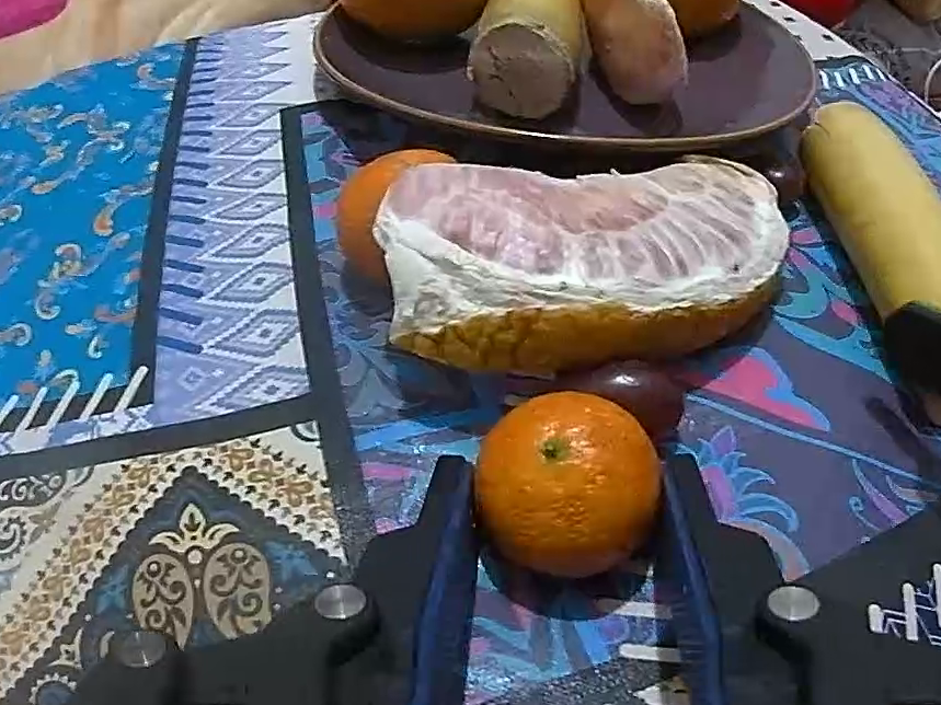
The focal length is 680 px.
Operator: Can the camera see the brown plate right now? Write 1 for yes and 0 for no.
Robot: 1
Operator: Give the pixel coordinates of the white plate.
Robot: White plate not visible
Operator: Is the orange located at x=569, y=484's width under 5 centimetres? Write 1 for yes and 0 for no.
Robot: 1
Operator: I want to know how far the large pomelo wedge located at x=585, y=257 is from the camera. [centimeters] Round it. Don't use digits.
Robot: Fourteen centimetres
